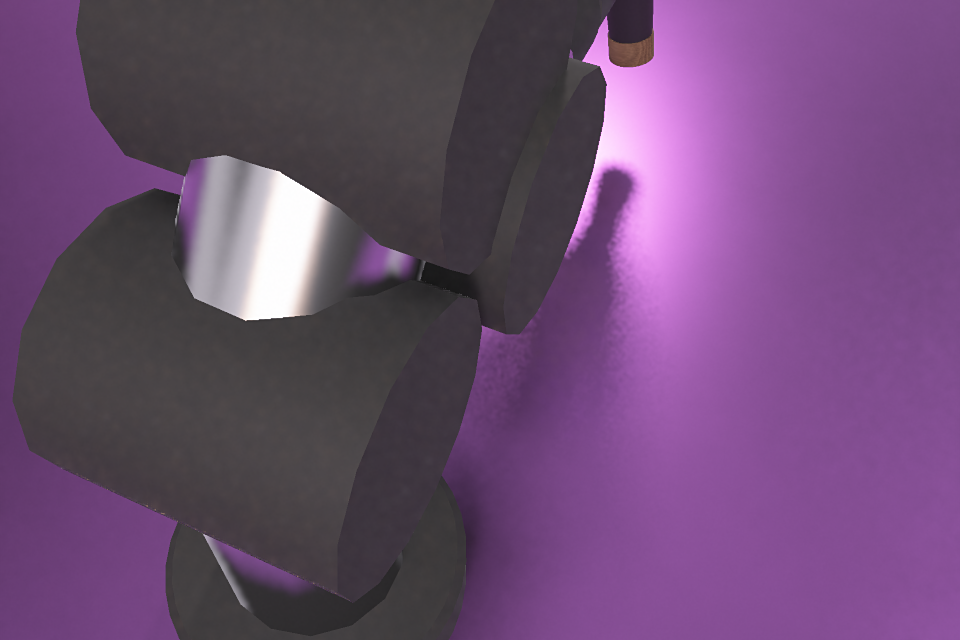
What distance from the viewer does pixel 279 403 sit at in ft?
0.824

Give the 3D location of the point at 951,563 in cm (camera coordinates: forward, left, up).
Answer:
(45.2, -23.6, -12.2)

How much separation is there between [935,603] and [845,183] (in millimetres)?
294

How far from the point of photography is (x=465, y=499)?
46.9 centimetres

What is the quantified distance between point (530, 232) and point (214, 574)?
22.0 cm

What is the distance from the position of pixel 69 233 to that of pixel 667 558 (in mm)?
416

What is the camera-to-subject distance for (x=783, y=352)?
0.530 m

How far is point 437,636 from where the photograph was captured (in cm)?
39.5

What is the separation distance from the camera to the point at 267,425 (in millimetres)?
250

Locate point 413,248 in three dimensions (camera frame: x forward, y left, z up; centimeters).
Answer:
(25.8, 1.9, 2.0)

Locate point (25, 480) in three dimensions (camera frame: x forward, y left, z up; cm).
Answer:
(47.1, 23.7, -8.4)

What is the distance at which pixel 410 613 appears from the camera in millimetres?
397

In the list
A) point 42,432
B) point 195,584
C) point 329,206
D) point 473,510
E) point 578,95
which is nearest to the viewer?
point 329,206

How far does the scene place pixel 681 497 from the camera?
0.472m

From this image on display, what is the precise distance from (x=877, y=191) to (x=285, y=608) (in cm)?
47.5

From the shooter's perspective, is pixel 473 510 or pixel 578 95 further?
pixel 473 510

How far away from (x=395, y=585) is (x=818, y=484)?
0.759 feet

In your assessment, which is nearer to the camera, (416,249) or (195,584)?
(416,249)

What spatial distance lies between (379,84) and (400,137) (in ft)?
0.046

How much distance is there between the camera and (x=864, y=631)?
0.431m

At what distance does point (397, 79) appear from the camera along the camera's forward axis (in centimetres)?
22.4

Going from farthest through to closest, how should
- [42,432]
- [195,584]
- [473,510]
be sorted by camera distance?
[473,510]
[195,584]
[42,432]

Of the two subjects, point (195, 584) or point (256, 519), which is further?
point (195, 584)
